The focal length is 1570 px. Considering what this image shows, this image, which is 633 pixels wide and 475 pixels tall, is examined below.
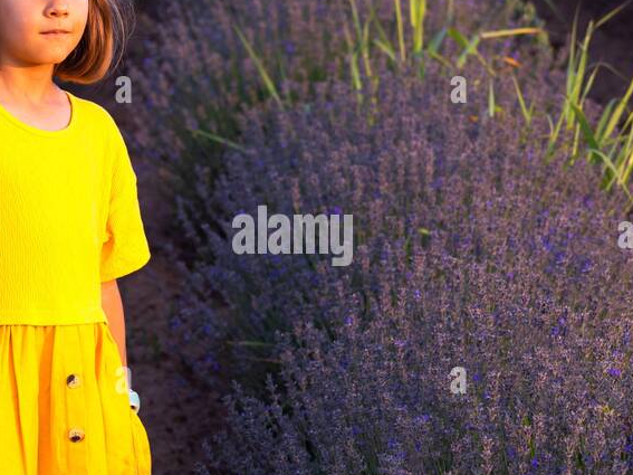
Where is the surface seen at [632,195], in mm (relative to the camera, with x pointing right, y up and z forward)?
(819, 110, 4093)

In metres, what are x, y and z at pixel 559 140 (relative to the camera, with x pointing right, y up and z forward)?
(0.65, 0.26, 4.21)

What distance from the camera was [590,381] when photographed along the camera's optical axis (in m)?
2.61

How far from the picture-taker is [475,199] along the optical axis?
344 centimetres

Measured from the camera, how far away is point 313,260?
3.61 m

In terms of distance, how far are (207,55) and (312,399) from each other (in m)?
2.13

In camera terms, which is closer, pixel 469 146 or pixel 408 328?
pixel 408 328

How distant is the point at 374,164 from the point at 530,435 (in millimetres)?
1428

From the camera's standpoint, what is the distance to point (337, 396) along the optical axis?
2.88 meters

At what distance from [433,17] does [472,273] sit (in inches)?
77.9

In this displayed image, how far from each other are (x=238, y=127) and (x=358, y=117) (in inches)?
27.3

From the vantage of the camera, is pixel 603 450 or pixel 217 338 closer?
pixel 603 450

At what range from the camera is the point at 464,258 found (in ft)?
10.6

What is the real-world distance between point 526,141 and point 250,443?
3.85 ft

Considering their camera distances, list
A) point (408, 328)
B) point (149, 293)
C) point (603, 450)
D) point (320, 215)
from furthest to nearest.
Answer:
point (149, 293) → point (320, 215) → point (408, 328) → point (603, 450)

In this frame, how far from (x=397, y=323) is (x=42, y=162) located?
2.94 feet

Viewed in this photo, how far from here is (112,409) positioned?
2.44 m

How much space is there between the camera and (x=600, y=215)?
358cm

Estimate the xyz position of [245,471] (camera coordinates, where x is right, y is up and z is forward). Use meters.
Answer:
(-0.14, -0.47, 3.17)

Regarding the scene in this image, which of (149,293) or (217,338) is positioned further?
(149,293)

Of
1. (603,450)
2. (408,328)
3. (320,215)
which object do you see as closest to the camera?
(603,450)

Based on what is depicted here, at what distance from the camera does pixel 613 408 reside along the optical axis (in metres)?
2.51

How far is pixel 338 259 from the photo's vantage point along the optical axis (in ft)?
11.4
